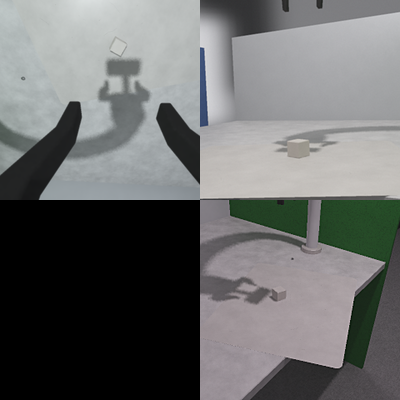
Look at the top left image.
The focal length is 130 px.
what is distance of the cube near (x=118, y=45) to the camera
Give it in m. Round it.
That's 0.34 metres.
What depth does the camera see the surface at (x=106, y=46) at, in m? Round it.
0.37 metres or so.
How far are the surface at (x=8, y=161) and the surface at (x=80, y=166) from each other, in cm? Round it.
They're about 34 centimetres apart.
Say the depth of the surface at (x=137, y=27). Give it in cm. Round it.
Around 34 centimetres.
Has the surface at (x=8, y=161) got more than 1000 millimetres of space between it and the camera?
No
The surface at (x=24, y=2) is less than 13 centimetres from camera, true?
No
